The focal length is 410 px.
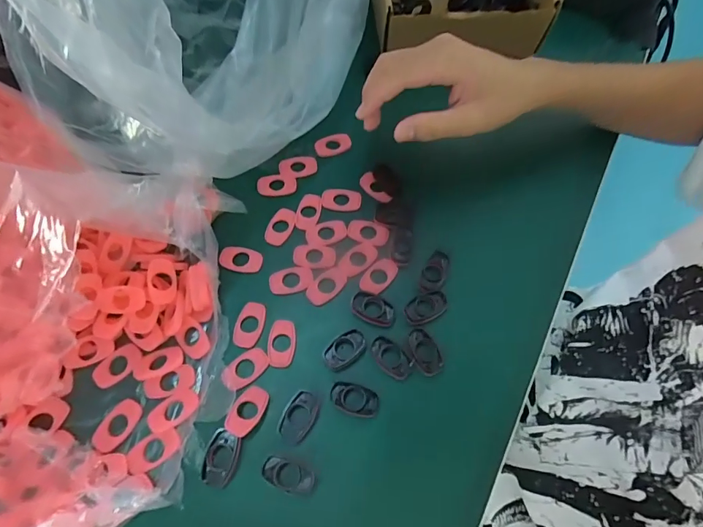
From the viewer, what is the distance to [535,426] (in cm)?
36.5

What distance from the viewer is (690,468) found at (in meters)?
0.293

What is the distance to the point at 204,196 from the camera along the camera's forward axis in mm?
313

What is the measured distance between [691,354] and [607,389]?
63mm

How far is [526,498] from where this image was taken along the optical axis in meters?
0.343

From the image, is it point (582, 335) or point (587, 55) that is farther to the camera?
point (587, 55)

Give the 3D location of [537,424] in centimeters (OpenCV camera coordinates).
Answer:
(16.3, 14.1, 36.5)

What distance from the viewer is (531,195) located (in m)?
0.369

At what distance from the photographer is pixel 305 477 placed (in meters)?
0.253

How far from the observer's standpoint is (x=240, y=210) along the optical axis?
12.96 inches

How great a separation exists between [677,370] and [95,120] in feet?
1.528

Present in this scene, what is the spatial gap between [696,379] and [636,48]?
35.3 cm

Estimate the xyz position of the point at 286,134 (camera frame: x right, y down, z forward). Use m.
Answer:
(-0.053, -0.105, 0.327)

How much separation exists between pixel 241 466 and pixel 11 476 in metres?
0.134

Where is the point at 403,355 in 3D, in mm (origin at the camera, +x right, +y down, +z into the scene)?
(35, 63, 283)

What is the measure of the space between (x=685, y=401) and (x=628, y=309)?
77 millimetres

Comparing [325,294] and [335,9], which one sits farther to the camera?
[335,9]

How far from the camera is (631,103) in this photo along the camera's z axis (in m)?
0.338

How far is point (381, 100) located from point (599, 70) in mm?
179

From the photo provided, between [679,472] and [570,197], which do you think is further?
[570,197]

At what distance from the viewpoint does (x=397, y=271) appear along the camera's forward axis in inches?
12.41

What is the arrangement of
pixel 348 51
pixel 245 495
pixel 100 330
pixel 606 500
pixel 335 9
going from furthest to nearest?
1. pixel 348 51
2. pixel 335 9
3. pixel 606 500
4. pixel 100 330
5. pixel 245 495

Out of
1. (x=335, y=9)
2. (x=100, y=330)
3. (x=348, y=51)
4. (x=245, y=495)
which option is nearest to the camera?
(x=245, y=495)
